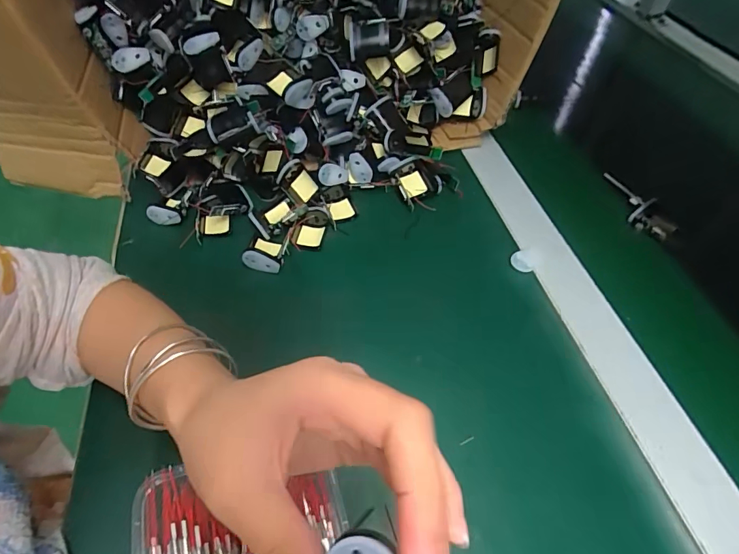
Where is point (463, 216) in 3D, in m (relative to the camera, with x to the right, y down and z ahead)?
(0.098, -0.065, 0.470)

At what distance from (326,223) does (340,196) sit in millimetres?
51

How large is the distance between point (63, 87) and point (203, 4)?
164mm

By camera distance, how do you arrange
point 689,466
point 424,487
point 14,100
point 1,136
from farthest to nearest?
point 1,136 > point 14,100 > point 689,466 > point 424,487

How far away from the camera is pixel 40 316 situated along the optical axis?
0.796ft

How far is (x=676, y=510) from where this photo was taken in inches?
11.76

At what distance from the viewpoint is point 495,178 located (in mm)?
520

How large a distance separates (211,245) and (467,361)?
27.0cm

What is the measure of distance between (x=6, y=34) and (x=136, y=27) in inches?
4.30

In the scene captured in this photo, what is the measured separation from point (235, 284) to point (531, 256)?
28.9 cm

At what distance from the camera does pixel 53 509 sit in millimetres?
290

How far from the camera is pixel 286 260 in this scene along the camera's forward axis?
1.366 ft

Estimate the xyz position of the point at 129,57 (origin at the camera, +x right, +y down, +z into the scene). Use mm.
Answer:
(-230, -210, 390)

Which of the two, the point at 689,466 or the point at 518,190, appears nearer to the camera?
the point at 689,466

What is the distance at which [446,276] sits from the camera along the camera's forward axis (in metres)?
0.420

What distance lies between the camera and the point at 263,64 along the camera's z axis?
0.438 meters

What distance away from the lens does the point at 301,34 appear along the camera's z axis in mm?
452

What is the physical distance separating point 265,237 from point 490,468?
11.03 inches

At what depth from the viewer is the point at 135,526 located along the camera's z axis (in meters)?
0.219

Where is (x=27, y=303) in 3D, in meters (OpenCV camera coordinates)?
(-0.202, 0.015, 0.235)

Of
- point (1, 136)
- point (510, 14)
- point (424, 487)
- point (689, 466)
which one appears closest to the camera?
point (424, 487)

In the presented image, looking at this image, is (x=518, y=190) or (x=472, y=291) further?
(x=518, y=190)

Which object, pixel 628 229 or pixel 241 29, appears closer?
pixel 241 29
